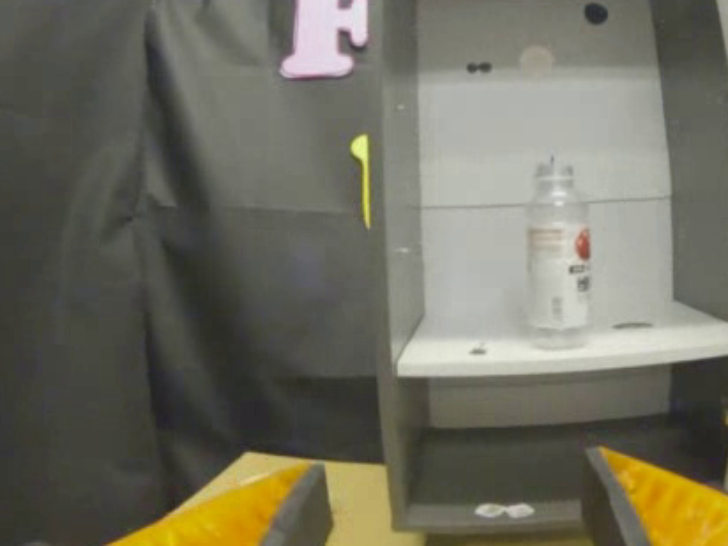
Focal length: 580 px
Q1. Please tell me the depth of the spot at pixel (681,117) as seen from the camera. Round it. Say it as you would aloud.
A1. Sixty-two centimetres

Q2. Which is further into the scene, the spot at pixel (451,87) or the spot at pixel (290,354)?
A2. The spot at pixel (290,354)

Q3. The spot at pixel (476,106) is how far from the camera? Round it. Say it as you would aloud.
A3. Seventy-six centimetres

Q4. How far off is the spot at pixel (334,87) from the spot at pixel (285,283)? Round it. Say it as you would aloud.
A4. Fifty-four centimetres

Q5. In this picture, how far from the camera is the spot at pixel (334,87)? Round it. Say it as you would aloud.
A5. One hundred twenty-seven centimetres

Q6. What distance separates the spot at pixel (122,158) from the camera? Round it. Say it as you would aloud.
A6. One hundred eighteen centimetres

